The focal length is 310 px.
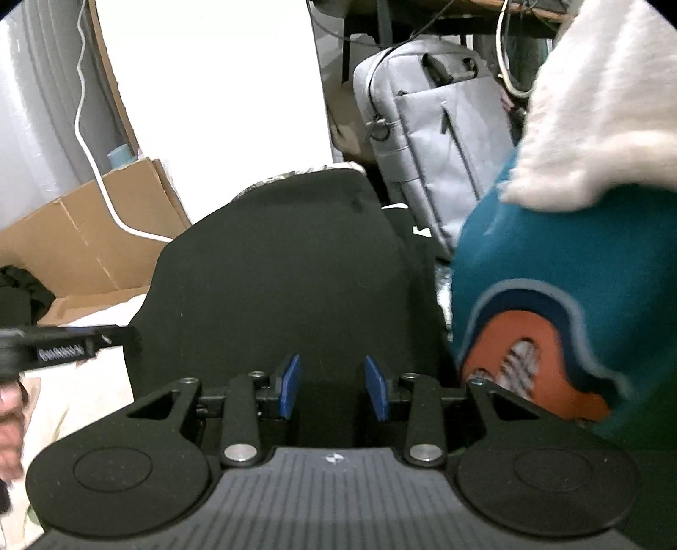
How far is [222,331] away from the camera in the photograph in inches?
9.79

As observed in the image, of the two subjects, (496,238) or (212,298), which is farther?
(212,298)

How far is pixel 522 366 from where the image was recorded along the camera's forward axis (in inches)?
5.18

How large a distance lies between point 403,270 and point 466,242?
67 mm

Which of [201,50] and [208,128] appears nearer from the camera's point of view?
[201,50]

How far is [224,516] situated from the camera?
3.7 cm

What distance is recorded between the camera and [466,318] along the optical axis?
0.206 m

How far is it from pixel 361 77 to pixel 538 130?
26.6cm

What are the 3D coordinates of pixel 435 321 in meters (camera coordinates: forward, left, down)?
(0.260, -0.084, 0.031)

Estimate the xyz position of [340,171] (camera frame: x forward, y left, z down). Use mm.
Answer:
(327, -4, -124)

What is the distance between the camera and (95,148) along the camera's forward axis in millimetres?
513

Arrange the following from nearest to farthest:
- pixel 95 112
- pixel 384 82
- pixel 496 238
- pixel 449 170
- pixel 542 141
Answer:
pixel 542 141, pixel 496 238, pixel 384 82, pixel 449 170, pixel 95 112

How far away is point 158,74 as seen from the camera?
245mm

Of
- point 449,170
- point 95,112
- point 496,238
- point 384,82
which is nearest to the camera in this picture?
point 496,238

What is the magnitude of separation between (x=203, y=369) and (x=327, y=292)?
120 millimetres

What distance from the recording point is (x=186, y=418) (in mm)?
67

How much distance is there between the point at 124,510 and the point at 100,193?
1.465 ft

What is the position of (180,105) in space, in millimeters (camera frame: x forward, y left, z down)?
(276, 175, -200)

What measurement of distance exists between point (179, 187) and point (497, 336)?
375 millimetres

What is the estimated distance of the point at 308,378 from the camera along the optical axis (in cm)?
21.3

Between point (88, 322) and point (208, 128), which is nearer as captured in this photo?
point (208, 128)

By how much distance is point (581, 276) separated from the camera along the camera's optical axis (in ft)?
0.301

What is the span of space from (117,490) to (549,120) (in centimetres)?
17.5
